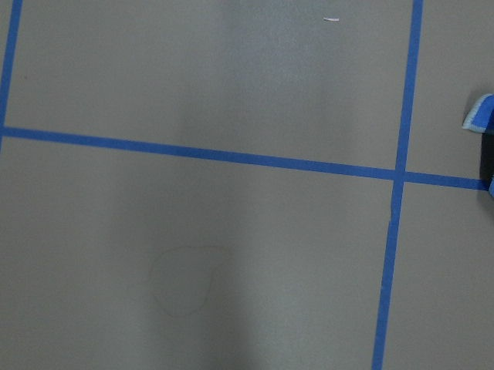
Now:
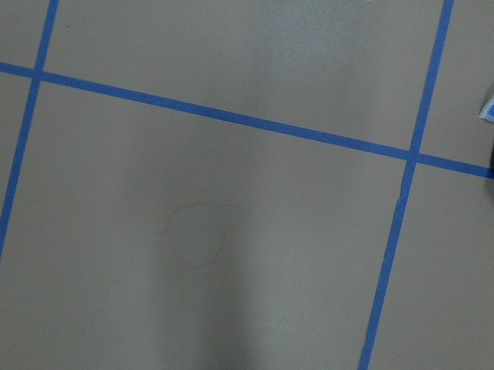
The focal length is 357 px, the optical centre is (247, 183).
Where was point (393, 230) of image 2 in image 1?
[388, 255]
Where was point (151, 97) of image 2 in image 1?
[121, 142]
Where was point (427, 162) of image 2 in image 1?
[415, 180]
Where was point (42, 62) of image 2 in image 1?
[2, 117]
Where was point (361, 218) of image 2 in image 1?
[354, 246]
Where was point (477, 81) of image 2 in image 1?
[456, 91]
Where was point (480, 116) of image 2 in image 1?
[464, 126]
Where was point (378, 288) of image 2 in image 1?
[380, 317]
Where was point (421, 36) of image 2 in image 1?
[393, 51]
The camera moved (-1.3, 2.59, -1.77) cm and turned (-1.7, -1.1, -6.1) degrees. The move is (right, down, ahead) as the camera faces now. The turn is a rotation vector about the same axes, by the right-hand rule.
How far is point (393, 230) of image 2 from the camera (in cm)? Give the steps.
Match in image 1: (388, 255)
Lens distortion: small
With the camera's turn undone = (388, 255) rotated by (1.7, 1.1, 6.1) degrees = (387, 259)
Parallax in y = 259 - 230 = 29 px
Pixels from centre = 259 - 183 = 76 px
Depth = (focal length * move down - pixels from centre * move ahead) / parallax = (357 * 2.59 - 76 * (-1.77)) / 29 = (924.63 - (-134.52)) / 29 = 1059.15 / 29 = 36.5 cm
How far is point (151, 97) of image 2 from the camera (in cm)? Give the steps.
Match in image 1: (121, 142)
Lens distortion: small
With the camera's turn undone = (121, 142) rotated by (1.7, 1.1, 6.1) degrees = (134, 119)
Parallax in y = 119 - 97 = 22 px
Pixels from centre = 119 - 183 = -64 px
Depth = (focal length * move down - pixels from centre * move ahead) / parallax = (357 * 2.59 - (-64) * (-1.77)) / 22 = (924.63 - 113.28) / 22 = 811.35 / 22 = 36.9 cm
